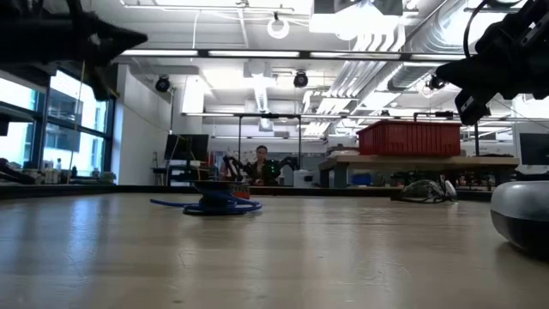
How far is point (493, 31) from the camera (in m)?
0.399
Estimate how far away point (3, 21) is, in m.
0.365
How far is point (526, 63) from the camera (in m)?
0.338
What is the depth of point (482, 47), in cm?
42.2
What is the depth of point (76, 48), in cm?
39.8
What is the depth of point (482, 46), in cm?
42.2
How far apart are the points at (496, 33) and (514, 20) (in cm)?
2.4
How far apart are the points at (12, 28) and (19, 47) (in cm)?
2.3
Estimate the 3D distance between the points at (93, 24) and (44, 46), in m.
0.070
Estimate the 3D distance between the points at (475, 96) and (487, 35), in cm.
10.2
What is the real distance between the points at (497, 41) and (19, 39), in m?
0.620
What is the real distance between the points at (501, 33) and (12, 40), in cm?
65.7
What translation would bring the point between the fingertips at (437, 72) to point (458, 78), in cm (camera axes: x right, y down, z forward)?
2.2, 1.1, -1.0
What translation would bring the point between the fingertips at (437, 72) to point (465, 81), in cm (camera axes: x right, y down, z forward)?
3.4, 1.3, -0.5
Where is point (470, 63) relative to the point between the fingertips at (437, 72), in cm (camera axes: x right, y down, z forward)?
3.5, -0.9, -1.3
